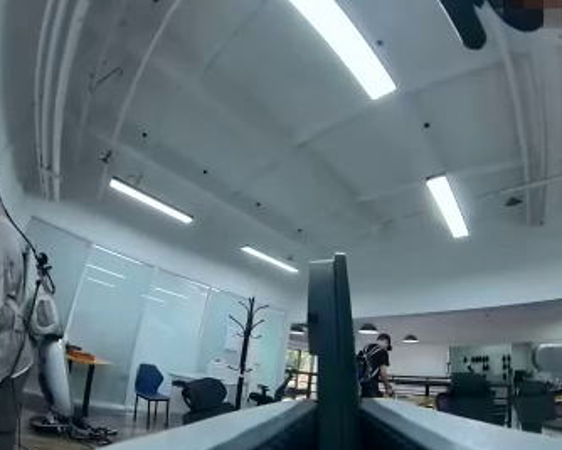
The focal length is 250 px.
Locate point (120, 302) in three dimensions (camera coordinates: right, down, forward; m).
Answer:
(-2.618, 1.118, 3.782)

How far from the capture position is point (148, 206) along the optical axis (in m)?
4.546

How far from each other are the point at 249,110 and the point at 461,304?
4.123 meters

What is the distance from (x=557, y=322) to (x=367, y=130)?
245.17 inches

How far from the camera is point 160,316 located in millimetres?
4121

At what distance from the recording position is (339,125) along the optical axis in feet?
9.676

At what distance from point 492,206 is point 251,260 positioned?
15.630 feet

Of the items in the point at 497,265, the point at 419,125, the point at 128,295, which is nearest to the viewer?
the point at 419,125

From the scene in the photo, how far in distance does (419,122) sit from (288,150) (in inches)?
65.88

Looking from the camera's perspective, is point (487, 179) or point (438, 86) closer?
point (438, 86)

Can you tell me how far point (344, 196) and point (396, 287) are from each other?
199.1 centimetres

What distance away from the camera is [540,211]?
8.489ft

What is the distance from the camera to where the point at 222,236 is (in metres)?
5.362

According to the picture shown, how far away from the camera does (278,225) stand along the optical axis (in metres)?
4.993

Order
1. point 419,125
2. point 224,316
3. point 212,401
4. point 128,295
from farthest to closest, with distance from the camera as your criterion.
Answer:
point 224,316 → point 128,295 → point 419,125 → point 212,401

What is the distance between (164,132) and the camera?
11.625 feet

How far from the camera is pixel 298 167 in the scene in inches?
146.45

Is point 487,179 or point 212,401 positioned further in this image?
point 487,179

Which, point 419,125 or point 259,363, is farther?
point 259,363

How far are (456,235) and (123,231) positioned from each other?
5.003 m

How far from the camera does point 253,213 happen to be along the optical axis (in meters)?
4.676

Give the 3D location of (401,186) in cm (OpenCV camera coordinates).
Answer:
(170.1, -61.3, 344.2)

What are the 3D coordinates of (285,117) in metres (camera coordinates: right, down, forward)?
(0.022, -1.282, 3.042)
